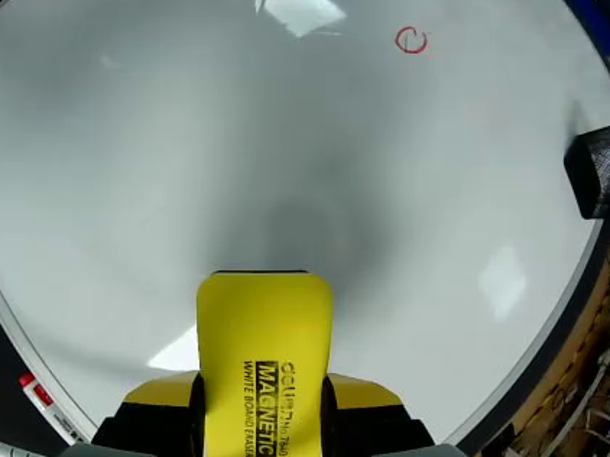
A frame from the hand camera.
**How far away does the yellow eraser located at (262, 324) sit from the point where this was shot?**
In camera coordinates, the yellow eraser located at (262, 324) has a depth of 10.2 centimeters.

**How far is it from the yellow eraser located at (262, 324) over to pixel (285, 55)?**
The straight-line distance between the yellow eraser located at (262, 324) and pixel (285, 55) is 15.6 centimeters.

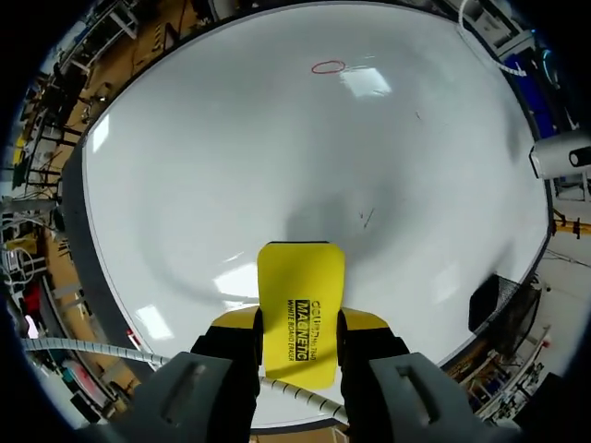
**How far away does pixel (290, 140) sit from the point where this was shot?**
In camera coordinates, pixel (290, 140) has a depth of 15.9 centimeters.

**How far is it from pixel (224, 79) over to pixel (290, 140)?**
The straight-line distance between pixel (224, 79) and pixel (290, 140) is 10.8 centimeters.

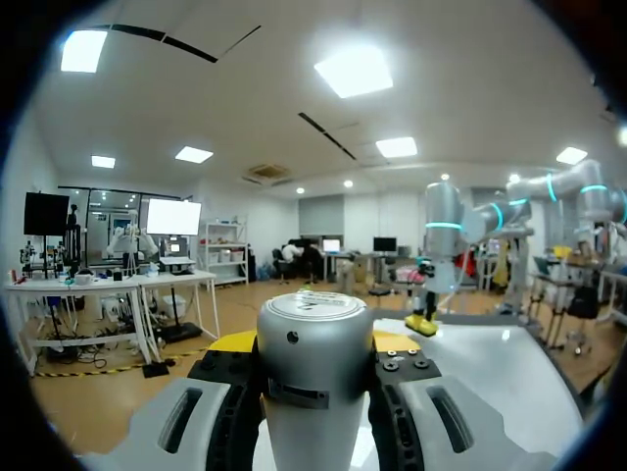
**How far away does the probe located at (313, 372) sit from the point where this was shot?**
In camera coordinates, the probe located at (313, 372) has a depth of 7.1 centimeters.

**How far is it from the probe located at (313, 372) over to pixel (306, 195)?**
The straight-line distance between the probe located at (313, 372) and pixel (306, 195) is 612.6 centimeters.

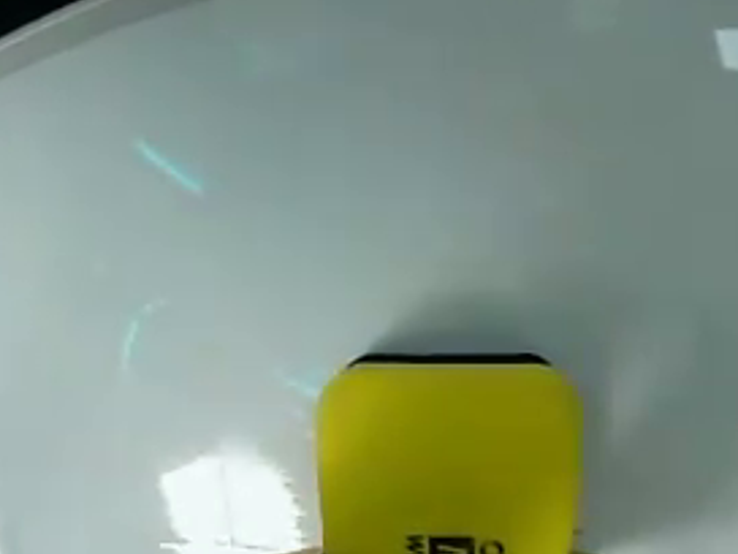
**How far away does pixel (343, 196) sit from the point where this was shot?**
In camera coordinates, pixel (343, 196) has a depth of 13.1 centimeters.

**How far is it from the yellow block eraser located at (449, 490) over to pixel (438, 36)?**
The straight-line distance between the yellow block eraser located at (449, 490) and pixel (438, 36) is 10.1 centimeters.

